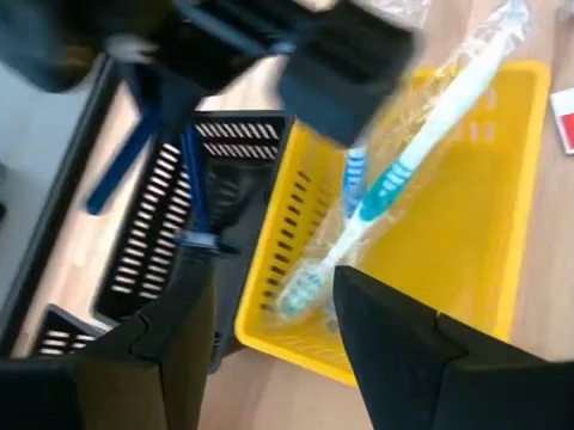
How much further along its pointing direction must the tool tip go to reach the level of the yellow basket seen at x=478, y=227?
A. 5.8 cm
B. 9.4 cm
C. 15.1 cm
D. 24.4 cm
B
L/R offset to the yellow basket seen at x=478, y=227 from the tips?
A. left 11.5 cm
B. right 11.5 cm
B
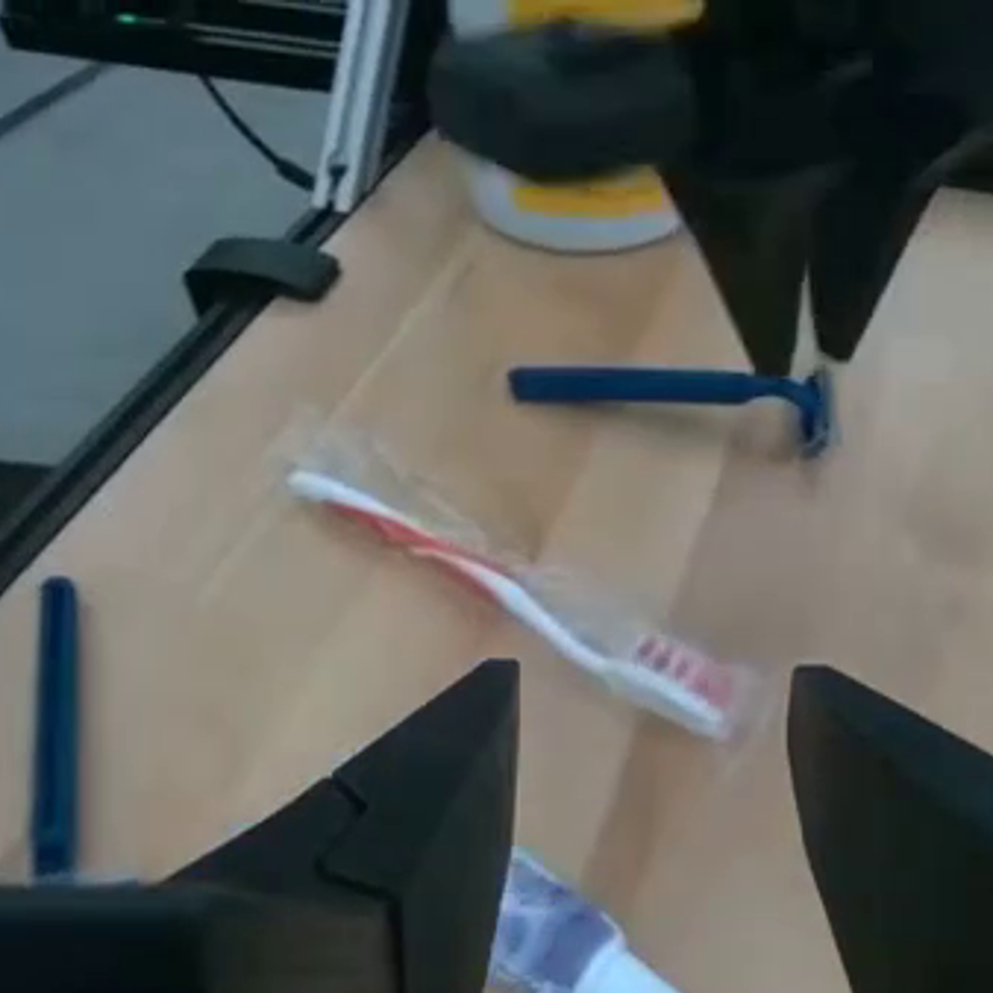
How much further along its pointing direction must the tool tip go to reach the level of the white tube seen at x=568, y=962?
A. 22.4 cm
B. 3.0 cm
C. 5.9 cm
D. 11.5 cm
C
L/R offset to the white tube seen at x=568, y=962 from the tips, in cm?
Left 1.4 cm
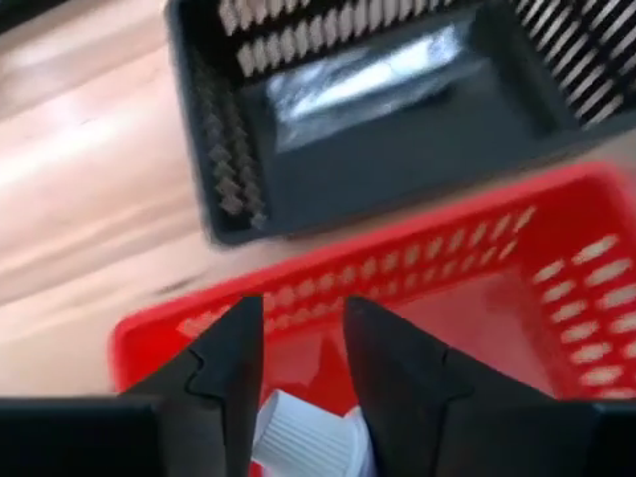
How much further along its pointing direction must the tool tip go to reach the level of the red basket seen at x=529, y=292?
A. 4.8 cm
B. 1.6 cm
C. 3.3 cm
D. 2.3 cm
A
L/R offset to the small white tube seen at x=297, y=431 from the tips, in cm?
Left 0.4 cm
